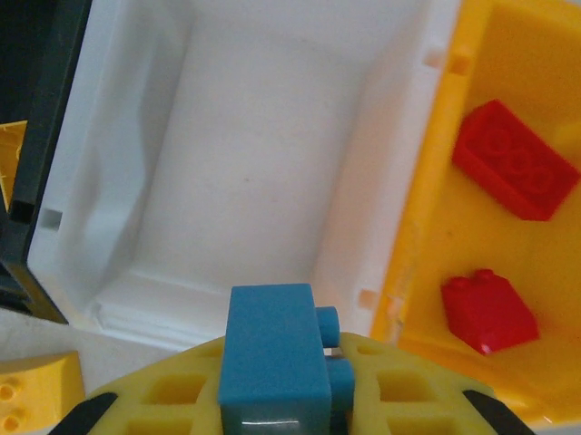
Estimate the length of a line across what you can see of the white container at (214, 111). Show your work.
True size ≈ 11.9 cm
Opposite edges: (66, 113), (404, 198)
Size in pixels = √((404 - 66)² + (198 - 113)²) = 349 px
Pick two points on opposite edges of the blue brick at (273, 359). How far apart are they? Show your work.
True size ≈ 1.9 cm
Opposite edges: (222, 359), (324, 359)
Size in pixels = 324 - 222 = 102 px
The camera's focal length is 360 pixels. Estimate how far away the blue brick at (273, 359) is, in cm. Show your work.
Depth = focal length × true size / size in pixels = 360 × 1.9 / 102 = 6.7 cm
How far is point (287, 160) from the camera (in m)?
0.197
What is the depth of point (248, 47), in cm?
19.3
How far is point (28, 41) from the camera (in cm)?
18.2
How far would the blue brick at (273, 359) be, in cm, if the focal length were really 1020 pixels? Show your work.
Depth = focal length × true size / size in pixels = 1020 × 1.9 / 102 = 19.0 cm
